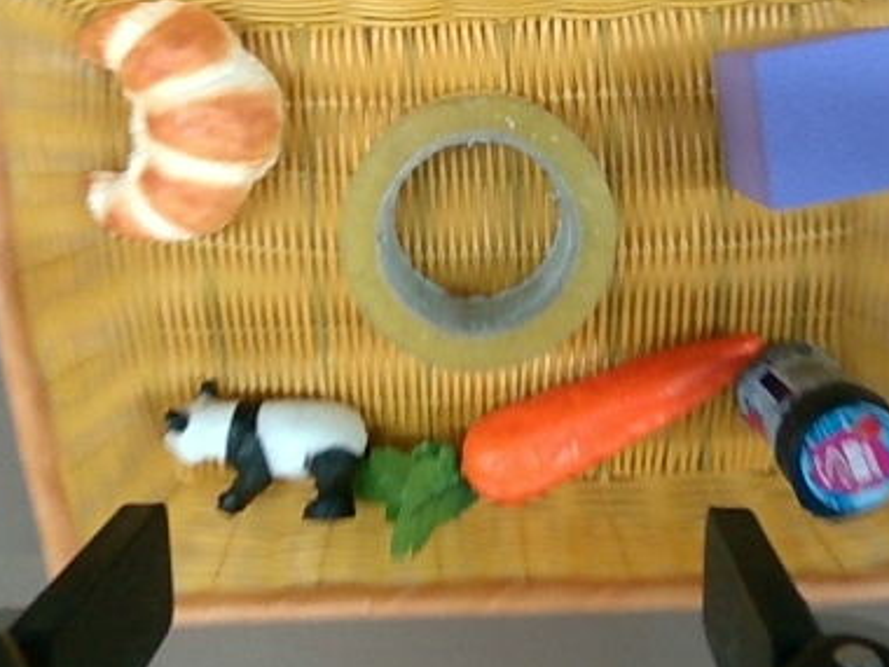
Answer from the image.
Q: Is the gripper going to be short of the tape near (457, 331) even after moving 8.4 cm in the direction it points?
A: yes
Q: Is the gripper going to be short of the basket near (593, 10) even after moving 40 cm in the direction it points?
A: no
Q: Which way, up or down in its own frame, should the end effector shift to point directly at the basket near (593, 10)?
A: up
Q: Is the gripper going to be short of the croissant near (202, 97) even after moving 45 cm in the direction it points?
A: no
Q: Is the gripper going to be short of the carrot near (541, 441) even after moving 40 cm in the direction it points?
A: no
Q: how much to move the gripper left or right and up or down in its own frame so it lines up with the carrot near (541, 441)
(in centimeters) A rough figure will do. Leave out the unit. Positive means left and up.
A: -3, -5
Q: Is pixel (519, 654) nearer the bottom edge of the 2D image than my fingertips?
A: yes
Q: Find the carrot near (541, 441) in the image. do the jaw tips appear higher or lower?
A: lower
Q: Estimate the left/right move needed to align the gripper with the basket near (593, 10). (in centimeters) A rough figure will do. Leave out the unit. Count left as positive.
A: -5
